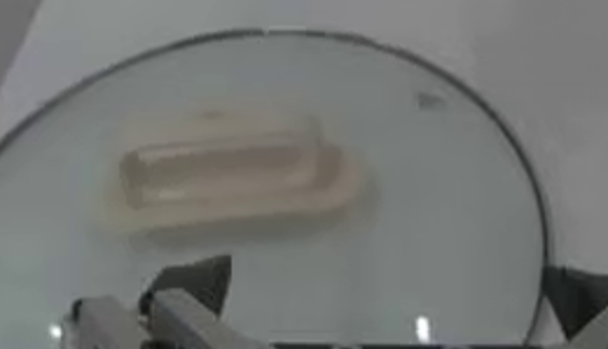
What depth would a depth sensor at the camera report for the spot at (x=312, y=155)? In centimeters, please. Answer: 31.7
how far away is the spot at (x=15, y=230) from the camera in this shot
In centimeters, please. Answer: 36.7
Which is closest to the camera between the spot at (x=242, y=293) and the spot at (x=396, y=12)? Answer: spot at (x=242, y=293)
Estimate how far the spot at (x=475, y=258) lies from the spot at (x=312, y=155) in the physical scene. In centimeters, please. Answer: 8.2
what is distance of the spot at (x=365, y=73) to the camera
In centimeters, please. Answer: 40.9
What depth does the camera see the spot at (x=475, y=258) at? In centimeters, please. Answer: 32.6
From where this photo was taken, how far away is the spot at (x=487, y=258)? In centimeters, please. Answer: 32.5
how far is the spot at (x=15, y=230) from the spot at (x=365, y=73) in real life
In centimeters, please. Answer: 18.9
